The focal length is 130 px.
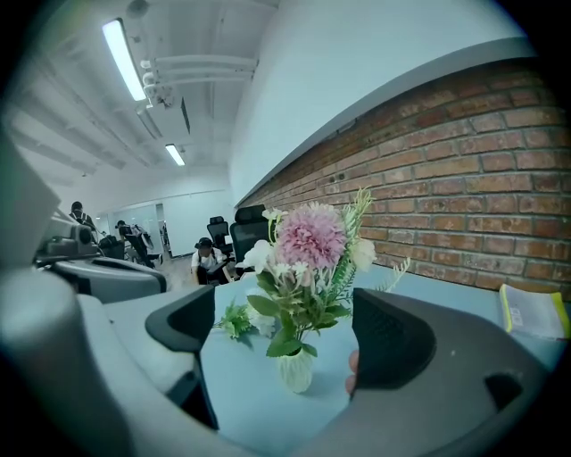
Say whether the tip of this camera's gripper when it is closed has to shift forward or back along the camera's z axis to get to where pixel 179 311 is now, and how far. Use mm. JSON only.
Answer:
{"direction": "back", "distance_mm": 62}

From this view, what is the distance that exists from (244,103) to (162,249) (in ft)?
15.694

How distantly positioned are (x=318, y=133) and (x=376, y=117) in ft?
0.908

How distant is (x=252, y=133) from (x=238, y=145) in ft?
3.568

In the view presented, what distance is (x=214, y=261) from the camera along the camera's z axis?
1.833 m

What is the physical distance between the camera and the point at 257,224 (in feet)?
4.414

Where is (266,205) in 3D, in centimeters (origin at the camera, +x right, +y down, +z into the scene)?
(-24.2, -25.4, 182.1)

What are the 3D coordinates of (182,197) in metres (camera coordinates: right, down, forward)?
(-3.301, -0.864, 3.736)

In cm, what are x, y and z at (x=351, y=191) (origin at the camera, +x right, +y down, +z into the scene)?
(33.8, -16.3, 61.9)

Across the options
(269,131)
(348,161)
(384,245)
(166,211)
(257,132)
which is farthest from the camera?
(166,211)

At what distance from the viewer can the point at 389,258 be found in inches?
19.22

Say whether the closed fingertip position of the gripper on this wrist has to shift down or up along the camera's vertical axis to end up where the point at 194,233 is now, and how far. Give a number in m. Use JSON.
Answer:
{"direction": "down", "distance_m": 0.245}

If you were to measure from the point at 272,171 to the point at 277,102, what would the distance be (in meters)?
0.576

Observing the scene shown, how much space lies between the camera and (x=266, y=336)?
28.5 cm

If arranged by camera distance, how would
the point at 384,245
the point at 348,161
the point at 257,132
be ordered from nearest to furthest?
the point at 384,245
the point at 348,161
the point at 257,132

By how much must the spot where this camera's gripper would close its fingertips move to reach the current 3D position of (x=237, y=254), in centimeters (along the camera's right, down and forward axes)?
(-48.1, 27.0, 125.4)

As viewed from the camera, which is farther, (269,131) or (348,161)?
(269,131)

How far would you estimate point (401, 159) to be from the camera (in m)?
0.379

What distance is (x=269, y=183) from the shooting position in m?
1.564

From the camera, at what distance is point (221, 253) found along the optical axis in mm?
1866

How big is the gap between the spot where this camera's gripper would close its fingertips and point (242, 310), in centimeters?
29.6

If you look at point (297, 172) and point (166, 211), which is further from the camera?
point (166, 211)

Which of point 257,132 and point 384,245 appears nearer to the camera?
point 384,245

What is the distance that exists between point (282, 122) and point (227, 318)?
3.598 ft

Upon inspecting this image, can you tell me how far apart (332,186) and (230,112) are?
2.771 meters

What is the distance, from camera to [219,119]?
87.77 inches

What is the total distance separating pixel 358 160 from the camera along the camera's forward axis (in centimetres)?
54.8
